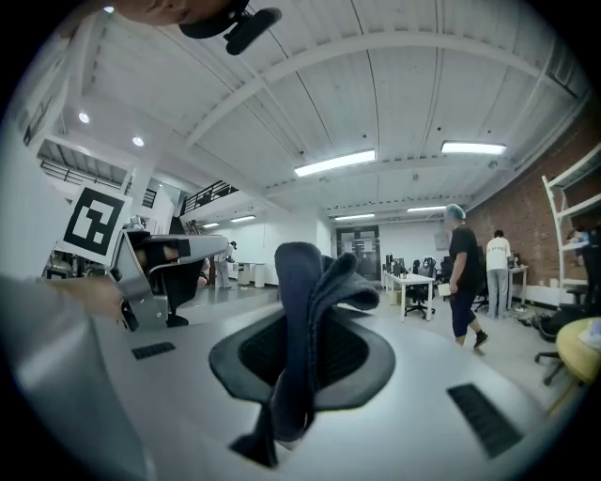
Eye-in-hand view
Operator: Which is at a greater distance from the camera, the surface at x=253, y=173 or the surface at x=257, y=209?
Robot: the surface at x=257, y=209
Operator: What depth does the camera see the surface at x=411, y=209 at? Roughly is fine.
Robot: 3.4 meters
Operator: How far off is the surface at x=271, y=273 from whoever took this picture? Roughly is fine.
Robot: 4.3 meters
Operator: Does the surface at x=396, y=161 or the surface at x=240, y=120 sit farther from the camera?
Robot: the surface at x=396, y=161
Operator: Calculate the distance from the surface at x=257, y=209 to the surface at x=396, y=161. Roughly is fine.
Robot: 4.2 meters
